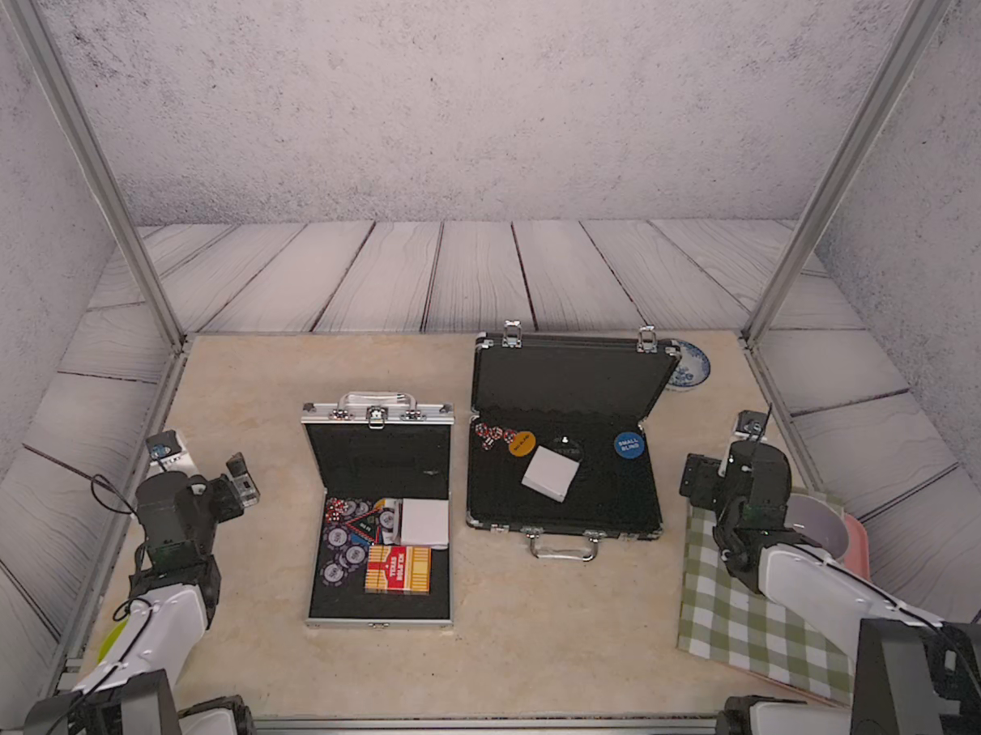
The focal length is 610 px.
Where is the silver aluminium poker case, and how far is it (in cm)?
(380, 498), 98.0 cm
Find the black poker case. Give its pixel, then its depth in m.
(548, 410), 1.045 m
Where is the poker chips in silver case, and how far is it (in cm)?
(351, 527), 93.2 cm
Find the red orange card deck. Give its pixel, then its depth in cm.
(388, 567), 88.5 cm
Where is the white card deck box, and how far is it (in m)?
(551, 473), 0.980 m
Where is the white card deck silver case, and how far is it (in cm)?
(425, 521), 92.7 cm
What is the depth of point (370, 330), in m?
1.271
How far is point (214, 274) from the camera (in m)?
1.165
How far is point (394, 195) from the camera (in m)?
1.041
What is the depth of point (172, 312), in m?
1.221
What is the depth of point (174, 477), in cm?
69.4
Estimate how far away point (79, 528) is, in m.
0.946
